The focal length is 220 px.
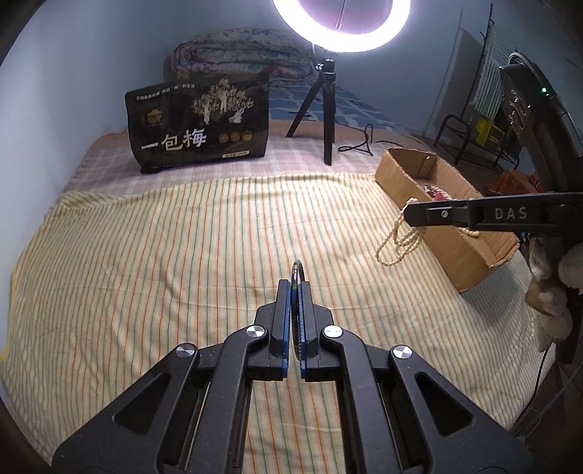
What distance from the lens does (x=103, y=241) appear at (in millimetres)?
208

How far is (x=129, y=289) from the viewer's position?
181mm

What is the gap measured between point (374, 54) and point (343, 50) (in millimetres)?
1533

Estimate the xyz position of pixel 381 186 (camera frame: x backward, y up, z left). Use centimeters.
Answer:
(-36.6, 7.6, -15.7)

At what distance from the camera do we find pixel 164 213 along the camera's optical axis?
0.846 ft

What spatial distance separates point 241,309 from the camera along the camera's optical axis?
0.195 metres

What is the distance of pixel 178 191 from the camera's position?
288 millimetres

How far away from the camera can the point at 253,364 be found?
0.064 m

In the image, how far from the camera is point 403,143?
0.572 metres

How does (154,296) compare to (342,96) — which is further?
(342,96)

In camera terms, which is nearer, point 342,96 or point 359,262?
point 359,262

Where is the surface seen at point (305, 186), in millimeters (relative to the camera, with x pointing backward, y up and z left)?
(-331, 65, -21)

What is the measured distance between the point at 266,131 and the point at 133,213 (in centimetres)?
24.9

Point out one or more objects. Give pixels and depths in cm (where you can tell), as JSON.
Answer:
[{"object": "cardboard box", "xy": [459, 263], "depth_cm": 22.5}, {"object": "black snack bag", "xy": [199, 128], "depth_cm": 31.2}, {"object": "pearl necklace", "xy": [397, 241]}, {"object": "tripod", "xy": [328, 109], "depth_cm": 36.8}, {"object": "striped cloth", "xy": [164, 248], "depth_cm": 22.4}]

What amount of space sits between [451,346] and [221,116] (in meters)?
0.450

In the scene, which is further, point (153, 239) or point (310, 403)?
point (153, 239)

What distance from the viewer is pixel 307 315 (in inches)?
3.47

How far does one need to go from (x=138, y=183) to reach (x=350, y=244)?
1.096 ft
